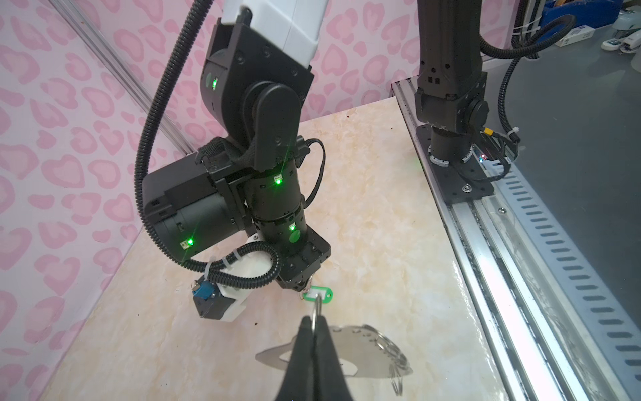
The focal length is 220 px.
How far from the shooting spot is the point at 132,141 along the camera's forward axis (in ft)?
2.137

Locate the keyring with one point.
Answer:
(318, 299)

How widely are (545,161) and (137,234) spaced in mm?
907

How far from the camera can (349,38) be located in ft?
1.909

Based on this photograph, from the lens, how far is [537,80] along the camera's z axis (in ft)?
1.524

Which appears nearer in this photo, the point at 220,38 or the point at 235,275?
the point at 220,38

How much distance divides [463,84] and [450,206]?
17.1 centimetres

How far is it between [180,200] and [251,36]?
0.115m

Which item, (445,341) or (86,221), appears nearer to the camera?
(445,341)

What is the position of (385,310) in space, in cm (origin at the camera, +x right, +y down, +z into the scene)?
(9.9, 14.0, 30.3)

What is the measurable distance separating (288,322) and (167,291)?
274mm

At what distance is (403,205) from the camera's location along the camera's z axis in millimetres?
393

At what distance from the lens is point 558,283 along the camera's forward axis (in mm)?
262

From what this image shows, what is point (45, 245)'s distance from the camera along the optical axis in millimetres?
451

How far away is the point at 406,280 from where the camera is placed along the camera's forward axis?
31.8 cm

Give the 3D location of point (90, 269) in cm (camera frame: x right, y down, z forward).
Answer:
(-50.7, 14.7, 51.4)

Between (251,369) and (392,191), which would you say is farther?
(392,191)

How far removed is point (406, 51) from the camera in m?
0.599
